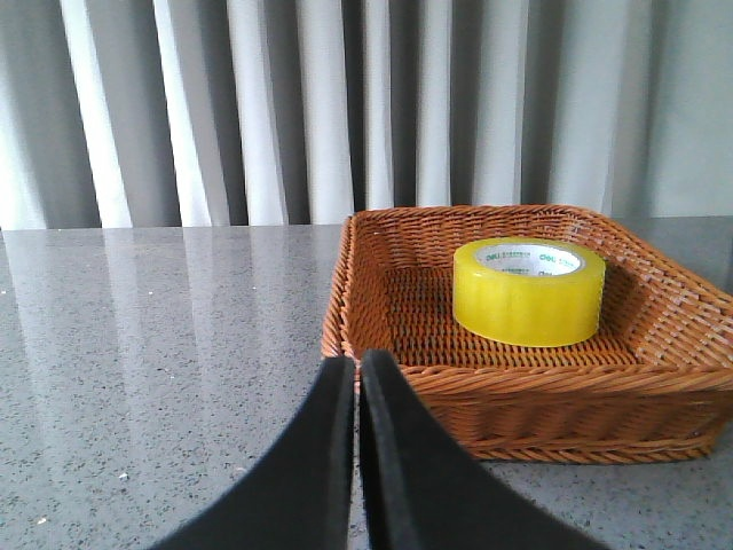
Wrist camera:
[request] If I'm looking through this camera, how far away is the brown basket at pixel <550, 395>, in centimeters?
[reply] 26 cm
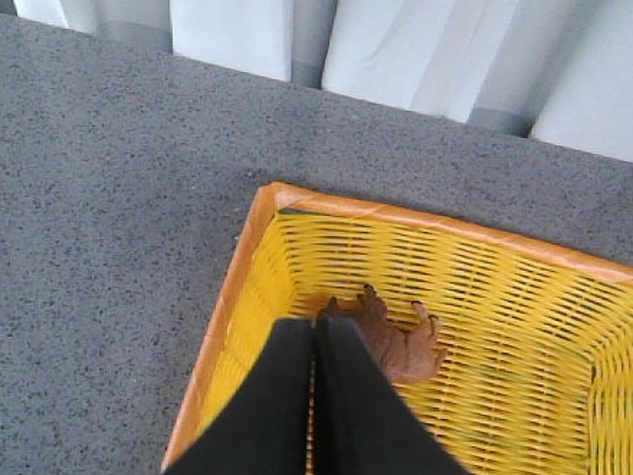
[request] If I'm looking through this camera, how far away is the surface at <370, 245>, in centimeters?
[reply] 47 cm
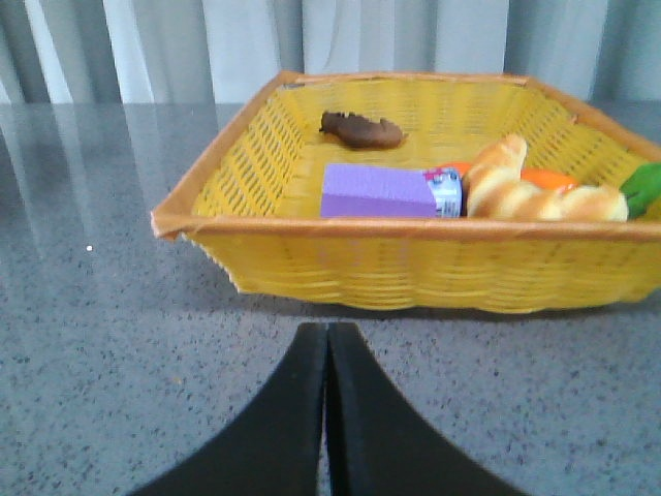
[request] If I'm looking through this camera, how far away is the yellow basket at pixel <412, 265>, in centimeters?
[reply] 25 cm
